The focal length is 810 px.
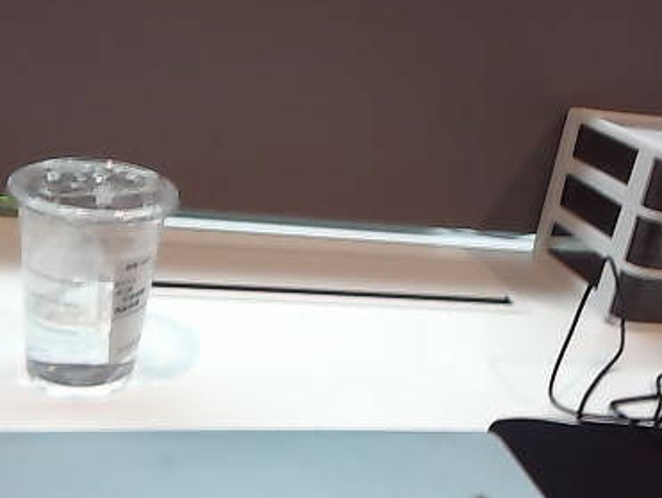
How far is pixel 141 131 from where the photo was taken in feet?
2.37

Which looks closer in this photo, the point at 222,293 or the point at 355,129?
the point at 222,293

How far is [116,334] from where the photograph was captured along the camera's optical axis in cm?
48.1

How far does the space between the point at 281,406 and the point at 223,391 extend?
3.8 cm

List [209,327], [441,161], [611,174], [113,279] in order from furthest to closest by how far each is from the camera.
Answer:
1. [441,161]
2. [611,174]
3. [209,327]
4. [113,279]

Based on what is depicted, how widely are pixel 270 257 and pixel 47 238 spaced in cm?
31.7

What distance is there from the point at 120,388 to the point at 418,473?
189 millimetres

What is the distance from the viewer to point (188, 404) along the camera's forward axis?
49.6 cm

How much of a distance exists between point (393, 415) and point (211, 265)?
0.25 meters

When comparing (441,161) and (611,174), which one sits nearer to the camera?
(611,174)

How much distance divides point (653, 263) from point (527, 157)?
17.1 cm

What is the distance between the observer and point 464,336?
652mm

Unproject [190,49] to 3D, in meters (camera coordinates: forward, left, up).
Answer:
(0.698, 0.123, 0.175)

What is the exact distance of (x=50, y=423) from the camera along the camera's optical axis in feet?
1.49

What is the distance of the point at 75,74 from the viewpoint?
2.255ft

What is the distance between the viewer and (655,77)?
2.642 feet

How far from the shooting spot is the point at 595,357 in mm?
654

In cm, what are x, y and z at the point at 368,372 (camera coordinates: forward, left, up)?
(57.1, -2.6, -8.6)

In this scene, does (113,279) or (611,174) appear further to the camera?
(611,174)

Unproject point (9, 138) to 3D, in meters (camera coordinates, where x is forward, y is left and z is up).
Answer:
(0.699, 0.282, 0.097)

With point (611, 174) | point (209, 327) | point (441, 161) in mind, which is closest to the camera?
point (209, 327)

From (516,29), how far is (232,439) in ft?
1.62

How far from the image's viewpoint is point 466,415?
1.776 ft
